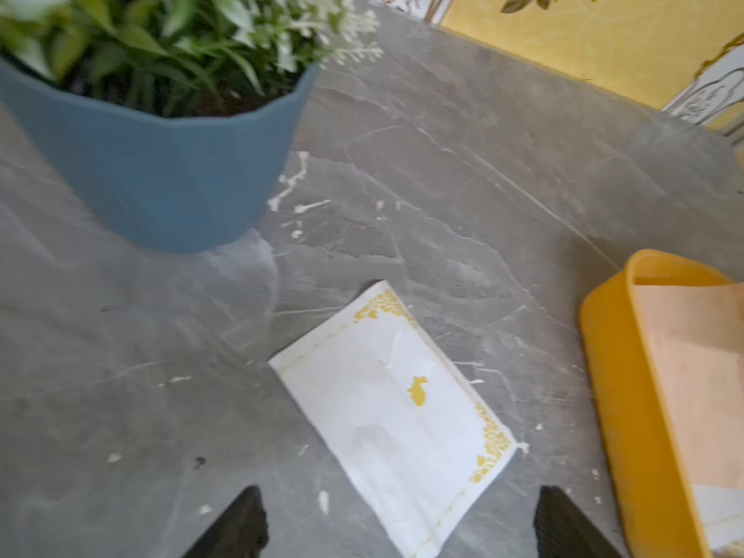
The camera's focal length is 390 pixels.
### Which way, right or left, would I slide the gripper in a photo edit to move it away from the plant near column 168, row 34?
Right

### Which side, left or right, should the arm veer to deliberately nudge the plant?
Left

